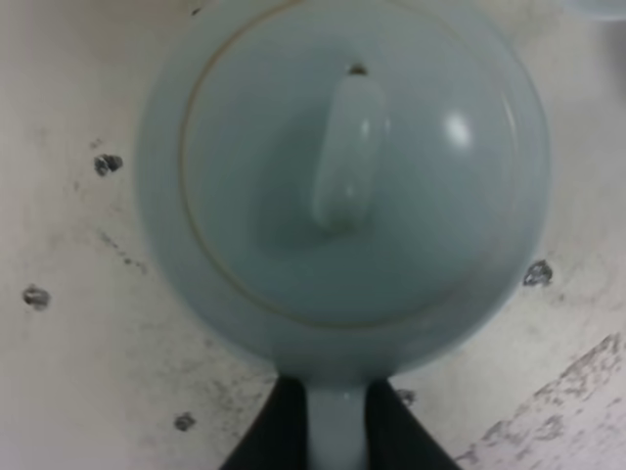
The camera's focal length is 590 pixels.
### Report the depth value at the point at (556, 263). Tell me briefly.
Roughly 21.8 cm.

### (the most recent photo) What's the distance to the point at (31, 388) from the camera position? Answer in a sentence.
That's 25.7 cm.

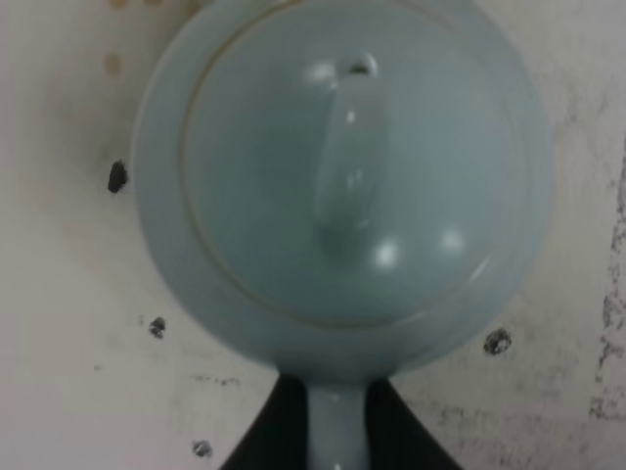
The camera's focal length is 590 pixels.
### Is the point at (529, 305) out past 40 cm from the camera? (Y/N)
N

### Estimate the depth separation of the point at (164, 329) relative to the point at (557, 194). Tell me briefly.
Close to 8.0 cm.

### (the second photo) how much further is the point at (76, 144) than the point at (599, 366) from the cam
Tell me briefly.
Close to 4.6 cm.

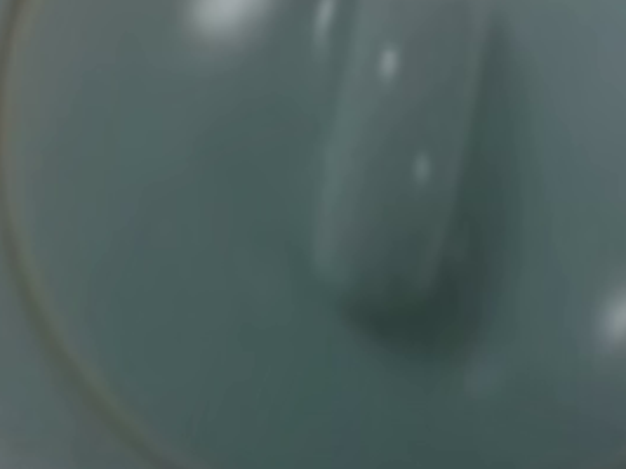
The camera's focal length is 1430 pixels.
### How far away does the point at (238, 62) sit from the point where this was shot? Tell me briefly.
15.4 cm.

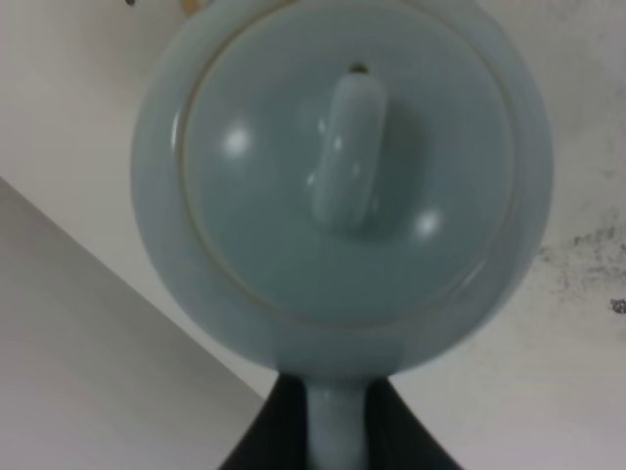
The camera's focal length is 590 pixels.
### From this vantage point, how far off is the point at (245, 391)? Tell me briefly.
Approximately 46.9 cm.

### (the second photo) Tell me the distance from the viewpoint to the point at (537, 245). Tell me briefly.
18.7 cm from the camera.

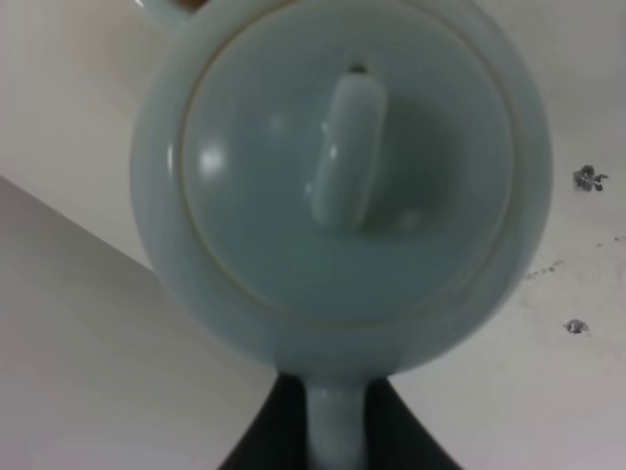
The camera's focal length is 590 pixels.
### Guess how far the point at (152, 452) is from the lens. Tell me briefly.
46.0 cm.

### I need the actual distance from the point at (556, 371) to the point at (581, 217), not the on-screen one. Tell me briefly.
About 12.4 cm apart.

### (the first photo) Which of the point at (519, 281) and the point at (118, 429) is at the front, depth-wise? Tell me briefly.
the point at (519, 281)

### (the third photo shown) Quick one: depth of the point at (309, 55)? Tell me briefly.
About 15.4 cm.

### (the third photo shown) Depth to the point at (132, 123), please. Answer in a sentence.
It's about 15.4 cm away.

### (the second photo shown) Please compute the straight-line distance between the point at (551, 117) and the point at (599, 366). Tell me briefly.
About 8.6 cm.

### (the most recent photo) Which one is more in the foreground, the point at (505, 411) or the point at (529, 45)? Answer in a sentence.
It looks like the point at (529, 45) is nearer.

